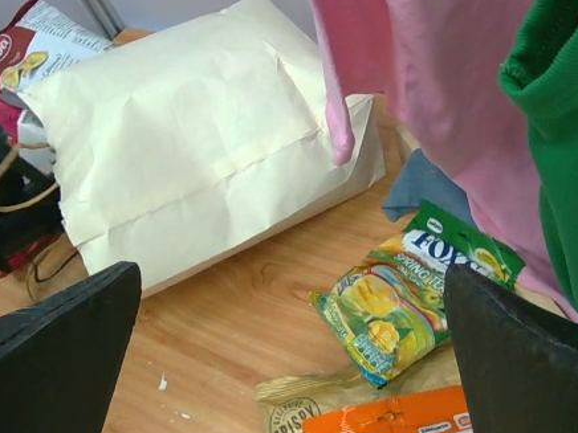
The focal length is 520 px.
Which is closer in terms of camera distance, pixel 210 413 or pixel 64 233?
pixel 210 413

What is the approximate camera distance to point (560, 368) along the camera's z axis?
0.080 m

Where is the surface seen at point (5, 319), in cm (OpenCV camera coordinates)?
(-5.5, 2.0, 10.2)

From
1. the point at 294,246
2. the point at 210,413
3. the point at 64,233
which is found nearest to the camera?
the point at 210,413

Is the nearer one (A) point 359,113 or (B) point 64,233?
(A) point 359,113

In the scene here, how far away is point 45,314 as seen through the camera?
4.11 inches

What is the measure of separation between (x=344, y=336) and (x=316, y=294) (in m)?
0.083

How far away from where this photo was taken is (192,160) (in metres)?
0.470

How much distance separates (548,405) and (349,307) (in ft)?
1.129

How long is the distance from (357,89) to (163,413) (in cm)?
33.7

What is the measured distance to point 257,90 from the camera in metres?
0.488

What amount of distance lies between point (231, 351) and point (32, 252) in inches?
12.13

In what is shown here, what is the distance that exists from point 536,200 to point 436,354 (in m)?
0.141

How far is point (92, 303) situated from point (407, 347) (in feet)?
0.998

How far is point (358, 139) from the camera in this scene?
48.1cm

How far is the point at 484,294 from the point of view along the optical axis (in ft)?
0.382

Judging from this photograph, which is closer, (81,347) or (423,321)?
(81,347)

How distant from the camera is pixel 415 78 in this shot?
31.1 centimetres

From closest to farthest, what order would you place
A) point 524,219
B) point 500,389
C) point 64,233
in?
point 500,389
point 524,219
point 64,233

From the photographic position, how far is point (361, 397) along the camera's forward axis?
15.56 inches

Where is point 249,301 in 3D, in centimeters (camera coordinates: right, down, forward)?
(-3.8, 8.4, 51.6)

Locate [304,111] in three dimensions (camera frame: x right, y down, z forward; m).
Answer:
(0.015, -0.098, 0.484)

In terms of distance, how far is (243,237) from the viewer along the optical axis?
0.472 metres
